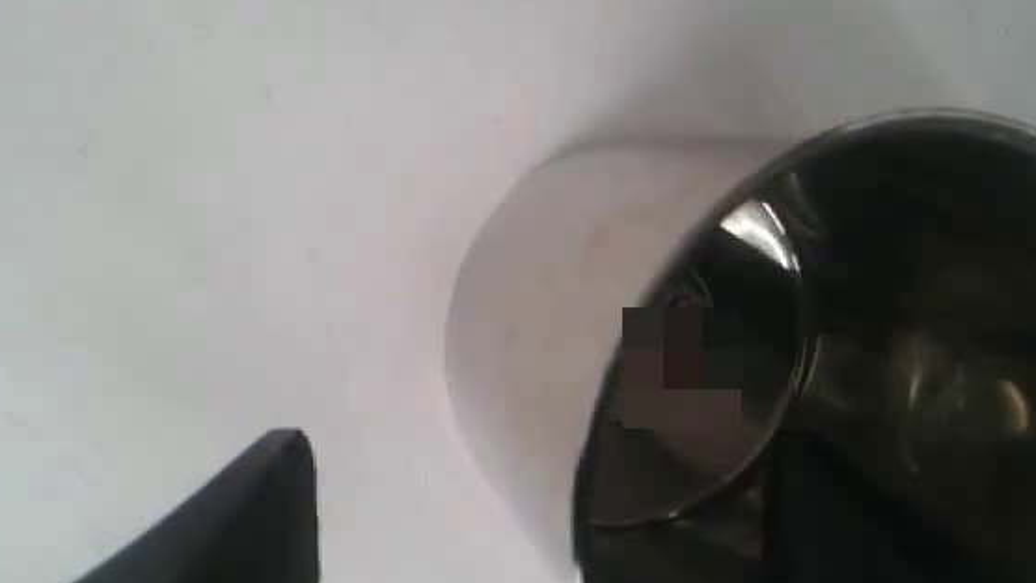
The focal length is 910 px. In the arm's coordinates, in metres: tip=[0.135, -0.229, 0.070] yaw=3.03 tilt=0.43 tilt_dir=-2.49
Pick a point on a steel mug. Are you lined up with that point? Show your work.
Steel mug: at (684, 369)
Where the gripper would land: (505, 456)
Error right in the image ≈ 0.046 m
Error up in the image ≈ 0.004 m
Image right, in the arm's axes = (cos(yaw), sin(yaw)) = (cos(3.03), sin(3.03)) = (-0.994, 0.111)
Image up, in the arm's axes = (-sin(yaw), cos(yaw)) = (-0.111, -0.994)
Move = error right × image right + error up × image up = 0.046 × (-0.994, 0.111) + 0.004 × (-0.111, -0.994) = (-0.046, 0.001) m
Goal = tip + move = (0.135, -0.229) + (-0.046, 0.001) = (0.089, -0.228) m
Distance to move = √((-0.046)² + 0.001²) = 0.046 m
Lined up (within 0.02 m)? 0.046 ≥ 0.02, so no
